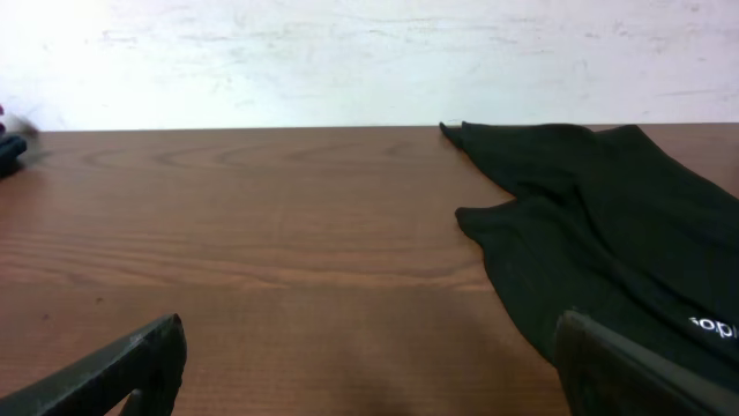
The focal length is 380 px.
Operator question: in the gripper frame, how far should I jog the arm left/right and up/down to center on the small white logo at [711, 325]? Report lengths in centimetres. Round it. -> right 25 centimetres, then down 12 centimetres
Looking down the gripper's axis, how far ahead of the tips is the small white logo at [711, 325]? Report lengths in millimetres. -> approx. 139 millimetres
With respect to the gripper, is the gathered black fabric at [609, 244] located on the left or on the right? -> right
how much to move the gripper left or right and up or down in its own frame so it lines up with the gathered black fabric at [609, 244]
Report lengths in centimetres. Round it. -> right 22 centimetres, then down 10 centimetres
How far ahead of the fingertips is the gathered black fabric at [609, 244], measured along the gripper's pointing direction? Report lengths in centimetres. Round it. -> approx. 22 centimetres
